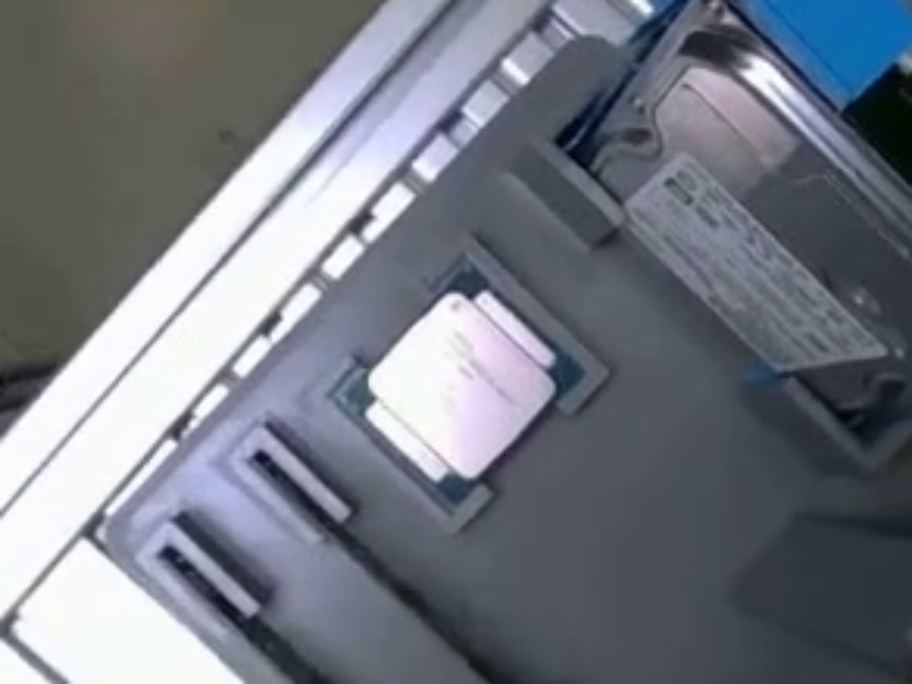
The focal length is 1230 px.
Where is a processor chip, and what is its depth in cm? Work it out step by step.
Location: (463, 388)
Edge pixels: (400, 445), (519, 326)
Size in pixels = √((519 − 400)² + (445 − 326)²) = 168 px
Real size ≈ 4.7 cm
Distance = focal length × real size / size in pixels = 1230 × 4.7 / 168 = 34.4 cm
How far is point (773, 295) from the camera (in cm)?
28.7
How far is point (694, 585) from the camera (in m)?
0.356
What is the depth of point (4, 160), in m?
1.193
